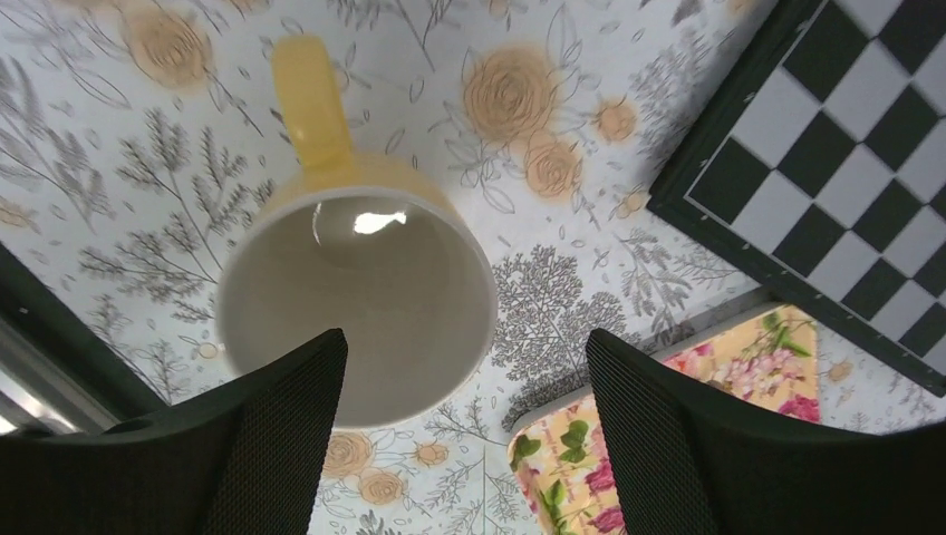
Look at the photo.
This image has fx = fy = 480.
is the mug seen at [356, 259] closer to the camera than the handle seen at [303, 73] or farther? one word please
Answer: farther
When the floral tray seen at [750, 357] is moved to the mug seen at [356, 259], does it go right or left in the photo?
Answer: left
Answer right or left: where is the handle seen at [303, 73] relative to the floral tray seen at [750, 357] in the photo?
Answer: left
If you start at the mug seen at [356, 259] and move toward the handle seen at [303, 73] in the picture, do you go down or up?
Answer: up
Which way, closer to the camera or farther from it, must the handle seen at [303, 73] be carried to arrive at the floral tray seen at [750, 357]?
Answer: farther
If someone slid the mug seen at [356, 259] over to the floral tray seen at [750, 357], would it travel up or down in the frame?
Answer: down
